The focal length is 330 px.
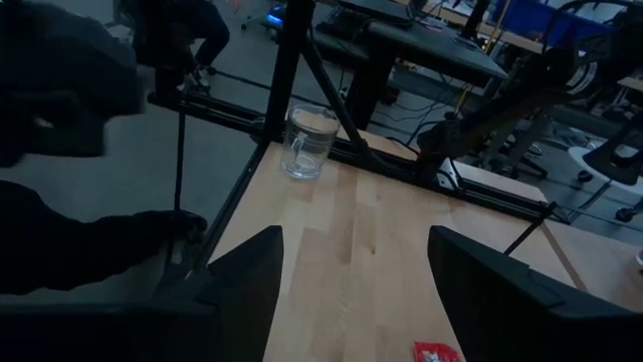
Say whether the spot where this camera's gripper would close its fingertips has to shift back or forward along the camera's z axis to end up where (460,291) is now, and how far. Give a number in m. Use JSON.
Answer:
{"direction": "back", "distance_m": 0.024}

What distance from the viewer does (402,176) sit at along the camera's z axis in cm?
75.2

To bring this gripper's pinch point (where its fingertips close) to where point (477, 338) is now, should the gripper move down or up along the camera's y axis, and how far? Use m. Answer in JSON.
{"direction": "down", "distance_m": 0.019}

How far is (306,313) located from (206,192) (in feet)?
4.345

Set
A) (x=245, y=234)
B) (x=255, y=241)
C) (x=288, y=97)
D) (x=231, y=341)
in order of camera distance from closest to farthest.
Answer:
1. (x=231, y=341)
2. (x=255, y=241)
3. (x=245, y=234)
4. (x=288, y=97)

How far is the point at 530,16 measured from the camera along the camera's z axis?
6.963 feet

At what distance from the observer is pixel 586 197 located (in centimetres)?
286.7

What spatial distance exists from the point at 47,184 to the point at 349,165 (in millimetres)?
1438

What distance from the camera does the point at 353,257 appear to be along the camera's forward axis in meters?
0.536

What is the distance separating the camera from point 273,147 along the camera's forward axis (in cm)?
72.1

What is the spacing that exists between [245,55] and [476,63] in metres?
2.552

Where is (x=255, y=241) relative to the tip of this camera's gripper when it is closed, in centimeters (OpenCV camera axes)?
(-3.0, -0.2, -1.9)

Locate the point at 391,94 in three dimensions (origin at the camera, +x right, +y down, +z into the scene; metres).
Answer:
(0.637, -0.854, 3.156)

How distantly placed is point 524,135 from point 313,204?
2.441 metres

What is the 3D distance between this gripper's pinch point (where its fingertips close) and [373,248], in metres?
0.472

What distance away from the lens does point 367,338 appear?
0.432 m

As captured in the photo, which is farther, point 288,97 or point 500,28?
point 500,28

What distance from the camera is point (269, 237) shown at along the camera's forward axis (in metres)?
0.093

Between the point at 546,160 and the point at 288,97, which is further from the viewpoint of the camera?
the point at 546,160

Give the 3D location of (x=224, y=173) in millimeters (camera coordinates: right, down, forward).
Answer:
(-546, -50, 1776)

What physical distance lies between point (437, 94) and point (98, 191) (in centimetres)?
246.9

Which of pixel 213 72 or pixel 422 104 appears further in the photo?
pixel 422 104

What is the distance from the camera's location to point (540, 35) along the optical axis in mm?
2187

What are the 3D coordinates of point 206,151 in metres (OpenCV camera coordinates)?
(-0.683, -0.180, 1.880)

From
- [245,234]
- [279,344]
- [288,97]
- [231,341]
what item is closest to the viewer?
[231,341]

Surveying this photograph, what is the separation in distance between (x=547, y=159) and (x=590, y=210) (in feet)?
2.366

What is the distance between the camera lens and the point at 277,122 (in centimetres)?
70.5
